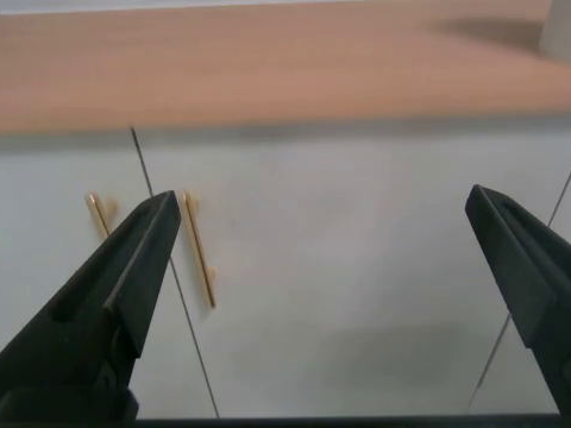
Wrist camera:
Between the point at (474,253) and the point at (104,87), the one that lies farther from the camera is the point at (474,253).
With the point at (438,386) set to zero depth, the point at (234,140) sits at -27.9 cm.
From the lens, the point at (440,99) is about 30.6 cm away.
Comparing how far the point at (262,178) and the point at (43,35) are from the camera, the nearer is the point at (262,178).
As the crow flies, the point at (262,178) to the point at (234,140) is 4.4 cm.
